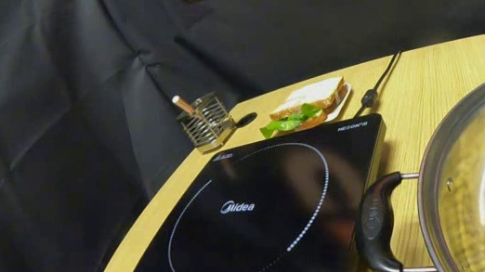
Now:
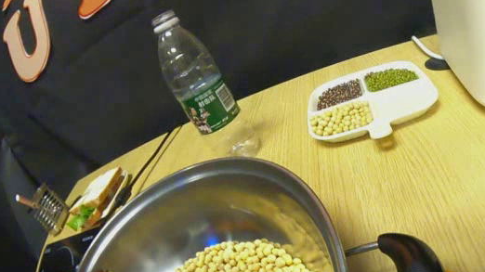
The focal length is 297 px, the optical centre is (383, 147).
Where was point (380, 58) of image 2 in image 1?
out of view
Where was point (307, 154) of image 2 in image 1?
out of view
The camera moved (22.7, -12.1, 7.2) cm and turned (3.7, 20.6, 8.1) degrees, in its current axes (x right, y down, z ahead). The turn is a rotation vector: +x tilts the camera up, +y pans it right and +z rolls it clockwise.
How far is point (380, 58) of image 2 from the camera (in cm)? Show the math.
Match in image 1: out of view, so can't triangulate
Estimated depth ≈ 49.0 cm
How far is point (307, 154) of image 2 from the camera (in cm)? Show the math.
Match in image 1: out of view, so can't triangulate
Estimated depth ≈ 31.5 cm
